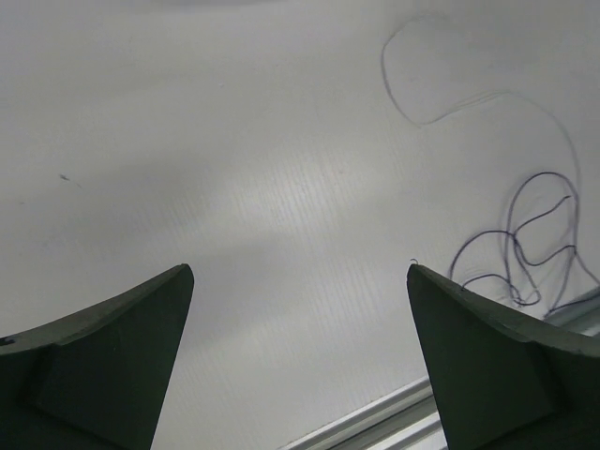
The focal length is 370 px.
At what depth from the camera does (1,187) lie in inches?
10.02

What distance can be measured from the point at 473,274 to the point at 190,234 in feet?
0.875

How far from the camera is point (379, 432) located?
0.341 metres

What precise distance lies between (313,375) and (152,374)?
0.760 ft

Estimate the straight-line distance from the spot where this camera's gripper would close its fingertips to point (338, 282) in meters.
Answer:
0.178

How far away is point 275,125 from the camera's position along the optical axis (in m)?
0.300

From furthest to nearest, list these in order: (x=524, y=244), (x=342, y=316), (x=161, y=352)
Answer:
(x=524, y=244) → (x=342, y=316) → (x=161, y=352)

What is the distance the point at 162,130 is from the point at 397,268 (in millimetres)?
229

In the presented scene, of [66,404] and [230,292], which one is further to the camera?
[230,292]

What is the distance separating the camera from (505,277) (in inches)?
14.44

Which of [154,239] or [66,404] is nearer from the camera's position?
[66,404]

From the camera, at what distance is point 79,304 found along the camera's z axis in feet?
0.888

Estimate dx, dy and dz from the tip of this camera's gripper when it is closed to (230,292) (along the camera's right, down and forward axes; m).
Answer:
(-0.057, 0.032, 0.149)

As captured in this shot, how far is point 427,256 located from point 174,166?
23.5 centimetres

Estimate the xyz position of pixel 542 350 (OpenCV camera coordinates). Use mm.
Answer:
(44, 22, 67)

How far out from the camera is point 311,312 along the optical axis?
317 mm

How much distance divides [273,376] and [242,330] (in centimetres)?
4.9

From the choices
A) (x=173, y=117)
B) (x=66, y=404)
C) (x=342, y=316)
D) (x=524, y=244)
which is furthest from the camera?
(x=524, y=244)

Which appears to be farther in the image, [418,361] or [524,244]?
[524,244]

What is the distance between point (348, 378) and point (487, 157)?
0.247 metres

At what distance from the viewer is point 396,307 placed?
1.107ft

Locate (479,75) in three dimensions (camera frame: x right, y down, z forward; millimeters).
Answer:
(169, -148, 347)

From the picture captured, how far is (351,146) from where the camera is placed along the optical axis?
0.318 meters

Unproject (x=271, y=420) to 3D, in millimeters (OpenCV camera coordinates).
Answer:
(-27, 162, 313)

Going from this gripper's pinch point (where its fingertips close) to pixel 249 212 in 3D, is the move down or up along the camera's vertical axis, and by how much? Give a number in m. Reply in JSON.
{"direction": "up", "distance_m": 0.032}

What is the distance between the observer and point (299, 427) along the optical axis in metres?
0.320

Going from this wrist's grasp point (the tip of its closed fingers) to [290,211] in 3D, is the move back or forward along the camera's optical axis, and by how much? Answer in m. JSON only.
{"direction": "forward", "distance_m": 0.157}
